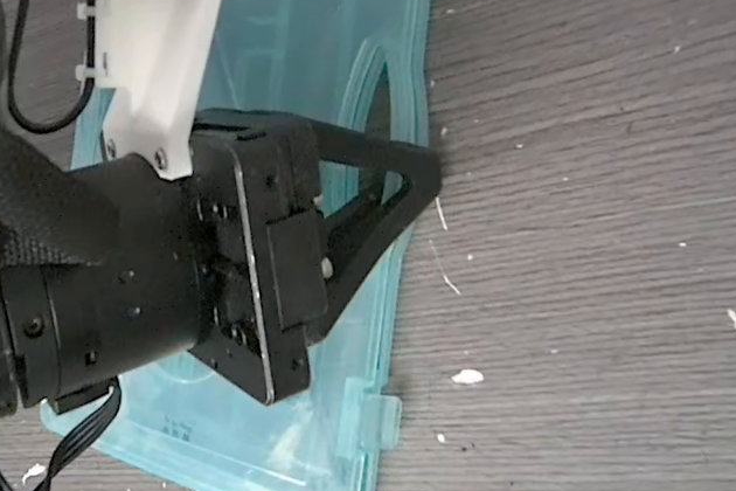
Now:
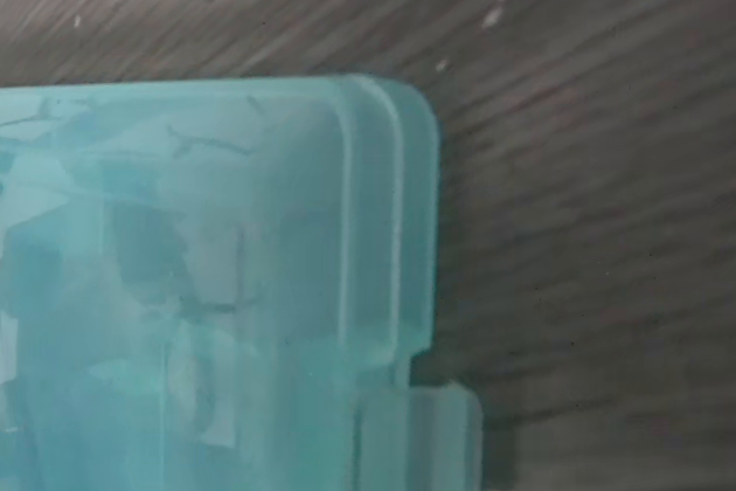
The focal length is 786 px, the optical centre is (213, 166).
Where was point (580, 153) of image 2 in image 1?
out of view
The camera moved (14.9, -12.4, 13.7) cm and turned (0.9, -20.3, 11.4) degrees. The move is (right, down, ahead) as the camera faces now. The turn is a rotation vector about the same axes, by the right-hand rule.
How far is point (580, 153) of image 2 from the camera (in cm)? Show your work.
In image 1: out of view, so can't triangulate
Estimated depth ≈ 8.3 cm
